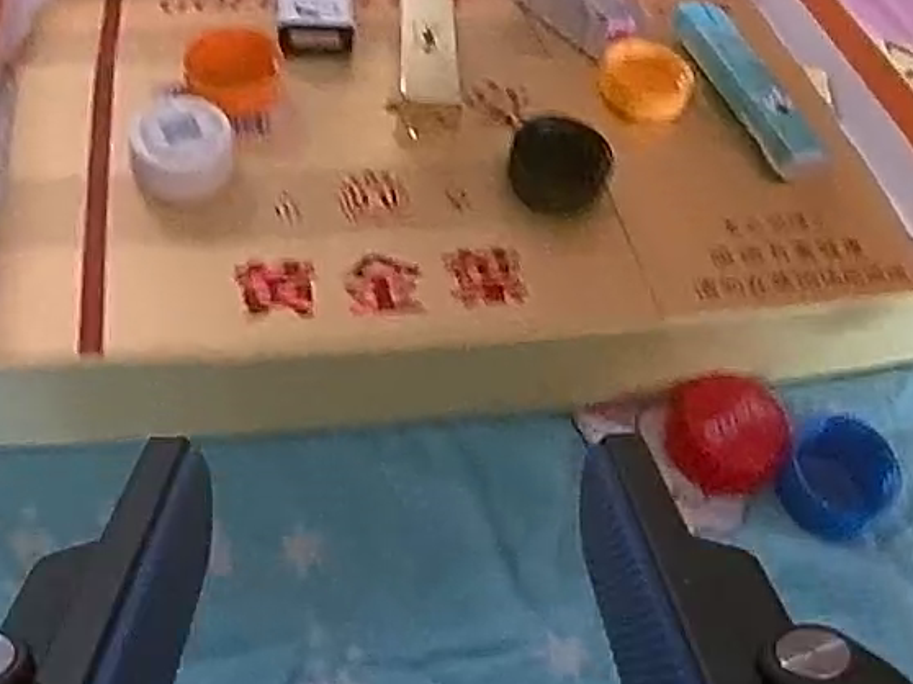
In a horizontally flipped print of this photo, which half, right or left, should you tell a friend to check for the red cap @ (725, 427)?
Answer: Left
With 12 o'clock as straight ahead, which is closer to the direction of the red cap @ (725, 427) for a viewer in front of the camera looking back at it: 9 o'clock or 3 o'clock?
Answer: 9 o'clock
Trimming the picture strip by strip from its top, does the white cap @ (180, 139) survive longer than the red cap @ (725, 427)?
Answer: No
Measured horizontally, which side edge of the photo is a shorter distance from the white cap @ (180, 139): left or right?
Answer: Left
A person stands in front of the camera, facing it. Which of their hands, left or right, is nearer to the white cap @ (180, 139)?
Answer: Right
